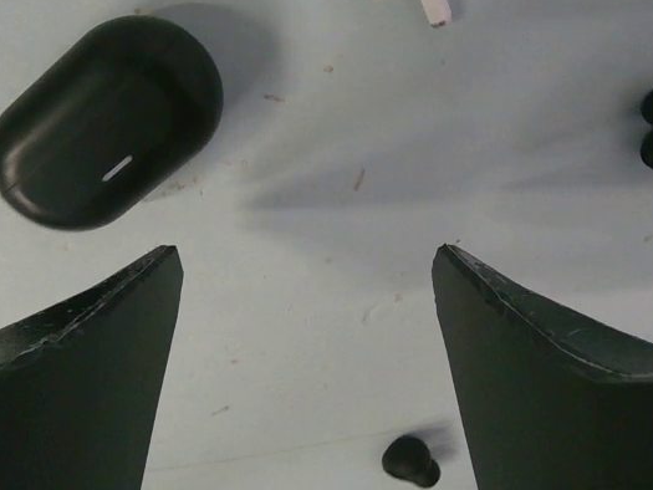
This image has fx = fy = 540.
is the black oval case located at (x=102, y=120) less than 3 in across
Yes
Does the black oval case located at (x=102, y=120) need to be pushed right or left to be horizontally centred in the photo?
right
